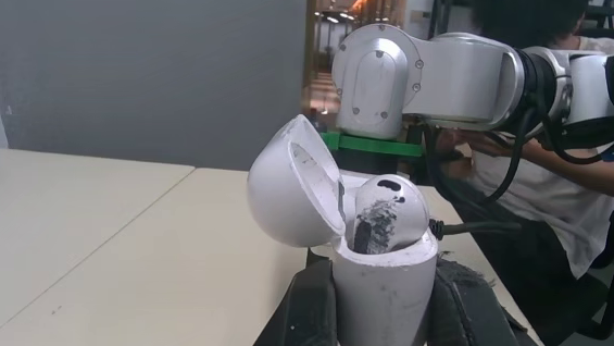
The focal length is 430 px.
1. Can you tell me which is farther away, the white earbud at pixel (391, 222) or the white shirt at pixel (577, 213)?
white shirt
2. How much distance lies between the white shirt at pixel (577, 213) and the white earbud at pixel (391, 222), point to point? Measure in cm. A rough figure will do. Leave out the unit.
104
